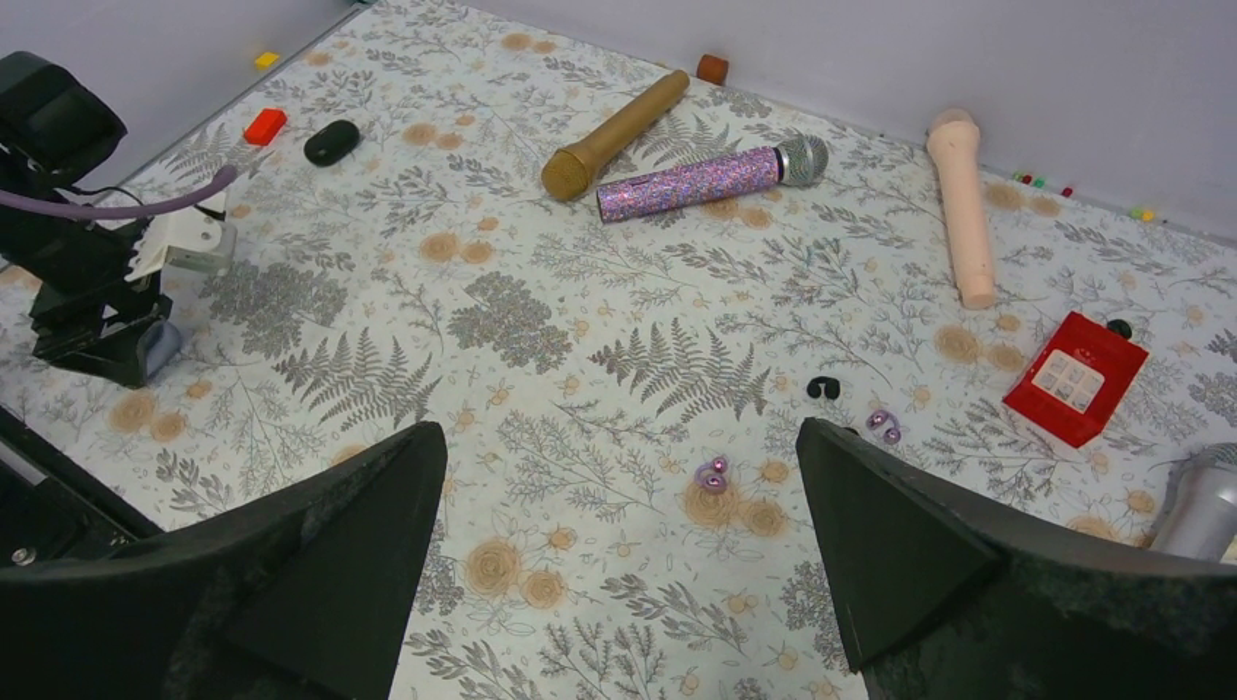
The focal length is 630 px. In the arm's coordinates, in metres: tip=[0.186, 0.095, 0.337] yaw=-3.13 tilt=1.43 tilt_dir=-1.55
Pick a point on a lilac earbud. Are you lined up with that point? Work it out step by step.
Lilac earbud: at (883, 419)
Spot straight below the gripper: (648, 640)
Gap right in the image ≈ 0.195 m
Gap up in the image ≈ 0.165 m
Image right, in the arm's axes = (cos(yaw), sin(yaw)) = (cos(-3.13), sin(-3.13)) = (-1.000, -0.012)
Image up, in the arm's axes = (-sin(yaw), cos(yaw)) = (0.012, -1.000)
Move = gap right × image right + gap up × image up = 0.195 × (-1.000, -0.012) + 0.165 × (0.012, -1.000) = (-0.193, -0.167) m
New position = tip + move = (0.186, 0.095) + (-0.193, -0.167) = (-0.007, -0.072) m
Length of the move = √((-0.193)² + (-0.167)²) = 0.255 m
Lined up (within 0.02 m)? 0.255 ≥ 0.02, so no
